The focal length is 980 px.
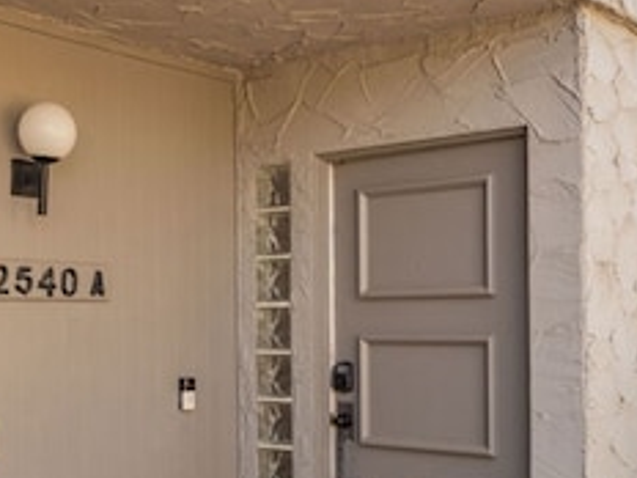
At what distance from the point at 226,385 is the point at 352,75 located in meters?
1.50

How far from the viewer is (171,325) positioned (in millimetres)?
4240

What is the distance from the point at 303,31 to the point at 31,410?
189 centimetres

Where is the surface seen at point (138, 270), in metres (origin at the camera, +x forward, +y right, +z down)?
(4.11, -0.77, 0.14)

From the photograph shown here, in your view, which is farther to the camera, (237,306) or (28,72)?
(237,306)

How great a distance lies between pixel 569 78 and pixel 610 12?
13.9 inches

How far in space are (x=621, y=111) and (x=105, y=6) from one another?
2.07m

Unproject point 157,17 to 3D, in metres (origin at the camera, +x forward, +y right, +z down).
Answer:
(3.88, -0.63, -0.85)

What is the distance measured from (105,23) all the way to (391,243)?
1.51 meters

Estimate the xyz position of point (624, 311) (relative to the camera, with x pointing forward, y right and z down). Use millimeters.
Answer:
(4059, 1224, 305)

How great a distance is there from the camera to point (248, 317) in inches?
180

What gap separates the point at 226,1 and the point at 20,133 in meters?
0.91

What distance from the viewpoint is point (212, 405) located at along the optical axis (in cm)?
442

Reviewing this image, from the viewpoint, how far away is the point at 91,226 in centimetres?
392

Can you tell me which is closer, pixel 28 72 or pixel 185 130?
pixel 28 72

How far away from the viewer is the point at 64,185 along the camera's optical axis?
383cm

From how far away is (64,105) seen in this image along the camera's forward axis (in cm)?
388

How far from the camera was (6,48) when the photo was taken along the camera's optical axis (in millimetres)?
3687

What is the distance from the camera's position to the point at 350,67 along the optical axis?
4421 mm

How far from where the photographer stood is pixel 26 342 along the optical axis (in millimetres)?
3617
